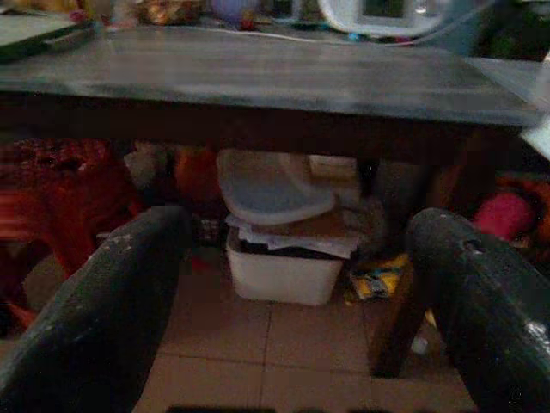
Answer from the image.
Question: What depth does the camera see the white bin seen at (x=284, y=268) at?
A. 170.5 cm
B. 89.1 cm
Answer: B.

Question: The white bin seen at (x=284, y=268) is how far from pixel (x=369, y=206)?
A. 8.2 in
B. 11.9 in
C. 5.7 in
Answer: B.

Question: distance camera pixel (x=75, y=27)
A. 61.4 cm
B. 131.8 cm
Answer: A.

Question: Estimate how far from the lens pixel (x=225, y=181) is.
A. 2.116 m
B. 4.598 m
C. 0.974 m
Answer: C.

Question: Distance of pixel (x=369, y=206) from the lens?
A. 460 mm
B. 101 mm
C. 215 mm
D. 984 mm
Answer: D.

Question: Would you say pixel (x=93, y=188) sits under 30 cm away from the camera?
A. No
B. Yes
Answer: A.

